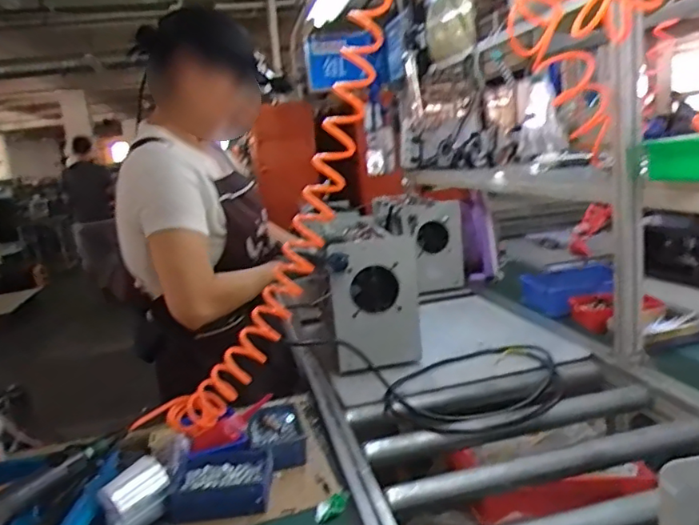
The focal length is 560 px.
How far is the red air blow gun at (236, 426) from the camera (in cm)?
90.1
